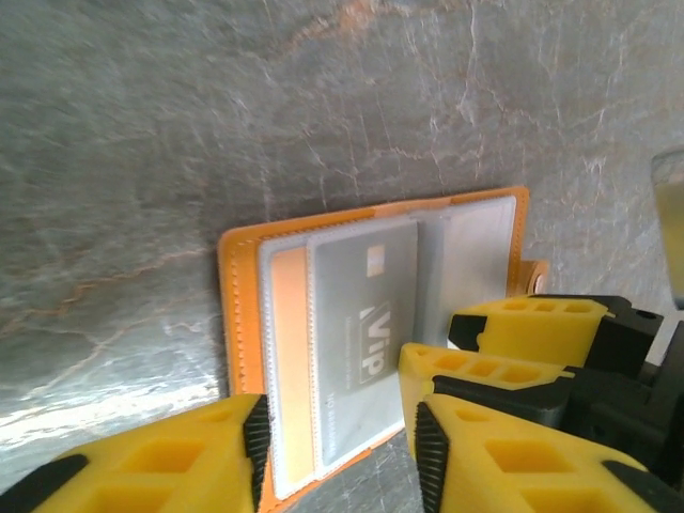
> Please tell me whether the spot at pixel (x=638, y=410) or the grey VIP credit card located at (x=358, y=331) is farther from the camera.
For the spot at pixel (x=638, y=410) versus the grey VIP credit card located at (x=358, y=331), the deeper object is the grey VIP credit card located at (x=358, y=331).
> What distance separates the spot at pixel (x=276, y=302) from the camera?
The z-distance from the camera to the spot at pixel (x=276, y=302) is 12.8 cm.
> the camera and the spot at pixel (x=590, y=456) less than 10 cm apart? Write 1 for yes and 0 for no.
1
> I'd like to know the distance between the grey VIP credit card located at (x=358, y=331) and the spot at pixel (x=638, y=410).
The distance from the grey VIP credit card located at (x=358, y=331) to the spot at pixel (x=638, y=410) is 8.3 cm.
